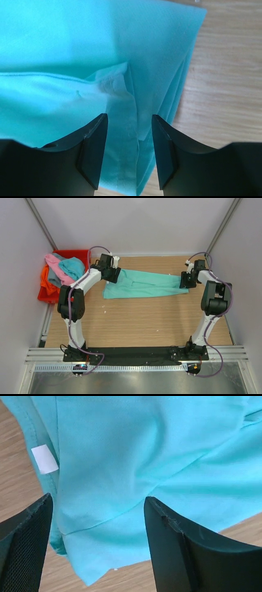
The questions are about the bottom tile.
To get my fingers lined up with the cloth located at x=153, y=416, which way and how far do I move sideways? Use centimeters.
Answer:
4.3 centimeters right
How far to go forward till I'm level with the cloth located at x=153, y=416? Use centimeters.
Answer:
7.4 centimeters
